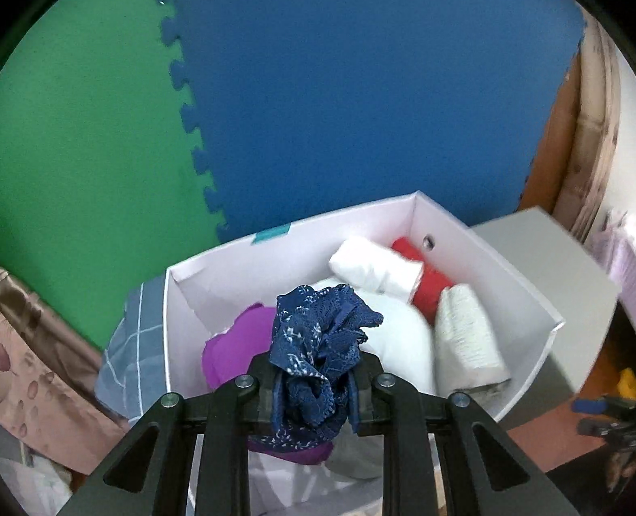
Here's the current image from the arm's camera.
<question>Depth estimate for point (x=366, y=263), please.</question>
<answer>24.4 cm</answer>
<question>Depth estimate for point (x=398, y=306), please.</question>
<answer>20.1 cm</answer>
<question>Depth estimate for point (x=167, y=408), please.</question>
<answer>5.8 cm</answer>
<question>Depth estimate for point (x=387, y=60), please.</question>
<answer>30.5 cm</answer>
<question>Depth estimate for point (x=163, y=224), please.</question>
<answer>37.7 cm</answer>
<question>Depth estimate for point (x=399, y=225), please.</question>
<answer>29.9 cm</answer>
